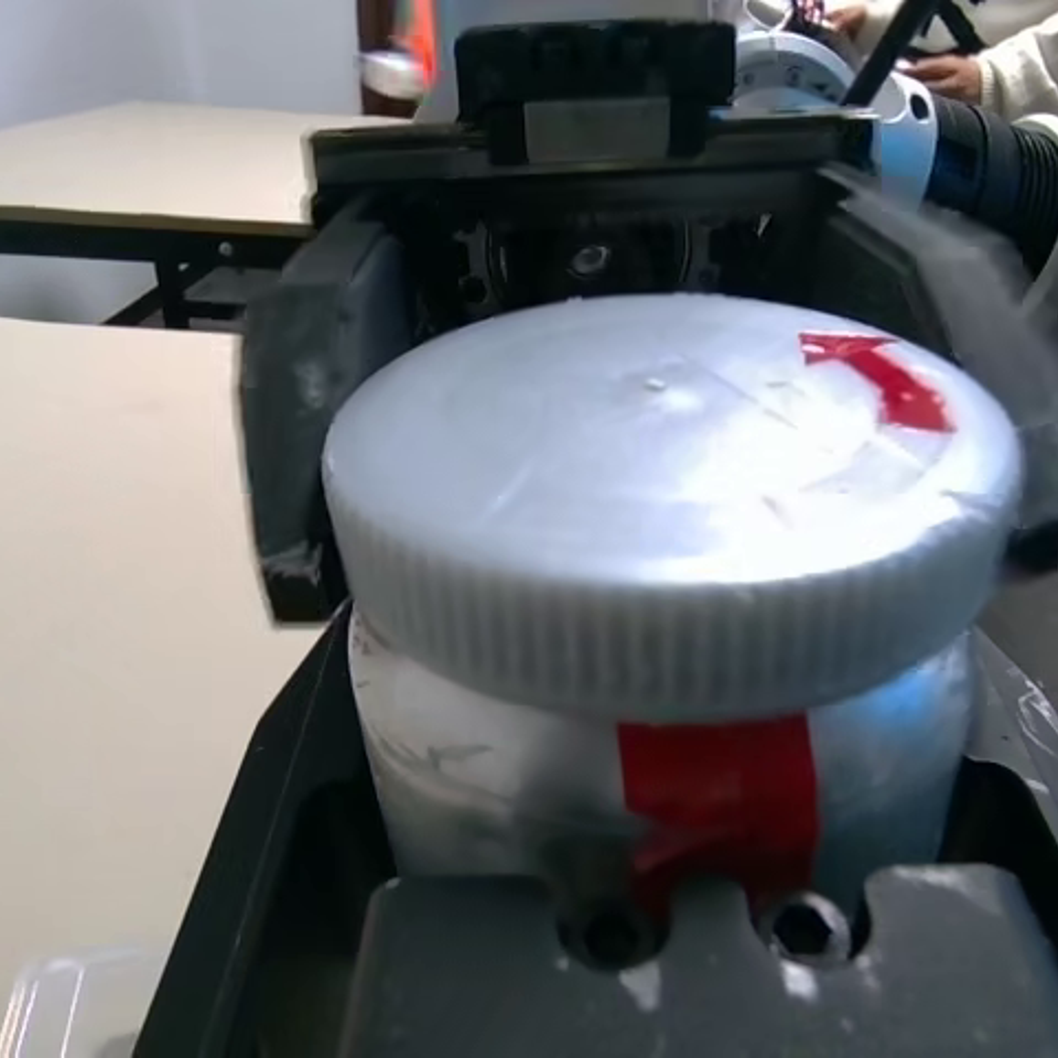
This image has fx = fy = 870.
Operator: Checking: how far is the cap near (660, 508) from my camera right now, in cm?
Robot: 6.7
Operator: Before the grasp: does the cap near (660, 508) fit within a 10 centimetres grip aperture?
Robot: yes
